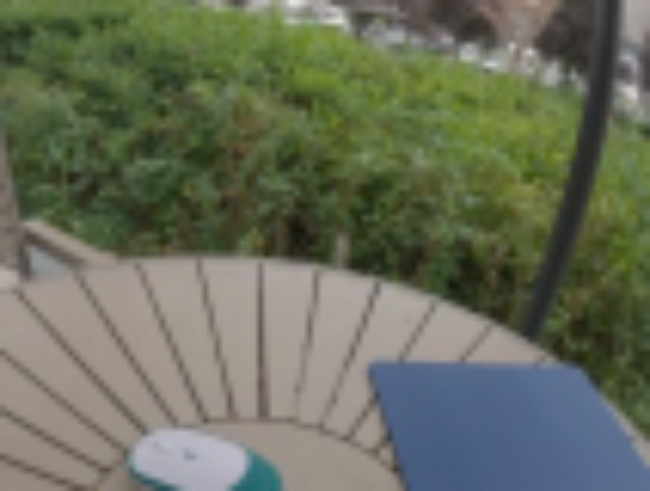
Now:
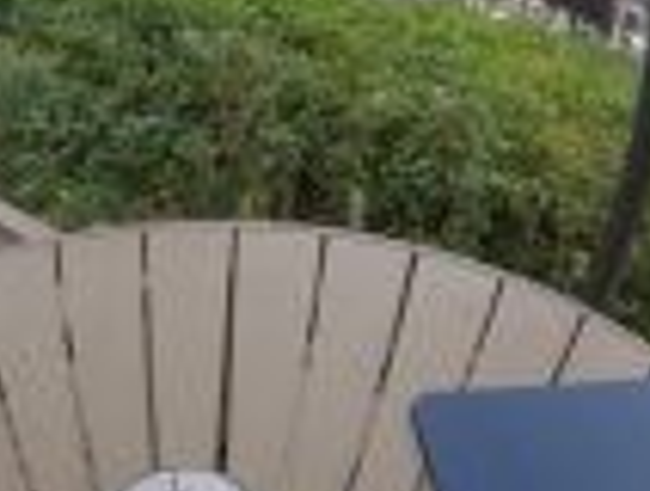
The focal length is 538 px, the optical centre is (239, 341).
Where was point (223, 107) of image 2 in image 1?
[228, 156]
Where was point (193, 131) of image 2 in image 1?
[199, 176]
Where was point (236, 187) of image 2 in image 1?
[234, 228]
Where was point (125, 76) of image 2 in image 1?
[138, 119]
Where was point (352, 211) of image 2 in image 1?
[337, 254]
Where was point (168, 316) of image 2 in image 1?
[223, 315]
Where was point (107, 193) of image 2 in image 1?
[115, 226]
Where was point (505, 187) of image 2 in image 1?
[471, 238]
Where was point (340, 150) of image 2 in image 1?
[329, 200]
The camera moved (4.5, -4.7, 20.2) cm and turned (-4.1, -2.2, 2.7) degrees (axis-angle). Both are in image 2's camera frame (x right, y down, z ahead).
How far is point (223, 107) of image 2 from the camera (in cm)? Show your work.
Match in image 1: (228, 156)
Lens distortion: too large to triangulate
Depth by eye ≈ 164.0 cm
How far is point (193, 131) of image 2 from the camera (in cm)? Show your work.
Match in image 1: (199, 176)
Lens distortion: too large to triangulate
Depth by eye ≈ 170.2 cm
